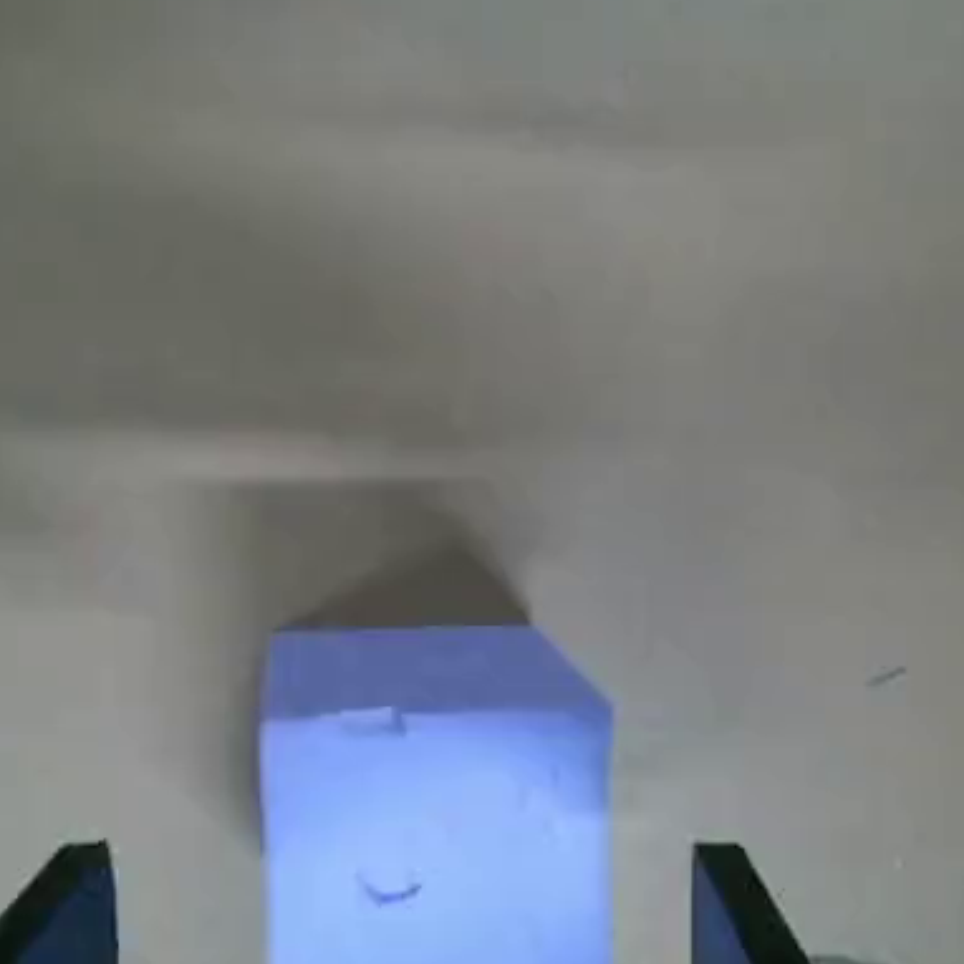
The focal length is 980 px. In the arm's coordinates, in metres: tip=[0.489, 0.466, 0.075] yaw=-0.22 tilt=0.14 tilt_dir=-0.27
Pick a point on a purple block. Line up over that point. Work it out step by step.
Purple block: pixel (430, 834)
Spot straight below the gripper: (409, 840)
Offset right in the picture ≈ 0.004 m
Offset up in the picture ≈ 0.001 m
Picture right, in the arm's axes = (cos(yaw), sin(yaw)) = (cos(-0.22), sin(-0.22)) = (0.976, -0.218)
Picture up, in the arm's axes = (-sin(yaw), cos(yaw)) = (0.218, 0.976)
Move = offset right * picture right + offset up * picture up = 0.004 * (0.976, -0.218) + 0.001 * (0.218, 0.976) = (0.004, 0.000) m
Target = tip + move = (0.489, 0.466) + (0.004, 0.000) = (0.493, 0.466) m
Distance to move = sqrt(0.004^2 + 0.000^2) = 0.004 m
Lined up before the move (within 0.02 m)? 0.004 < 0.02, so yes
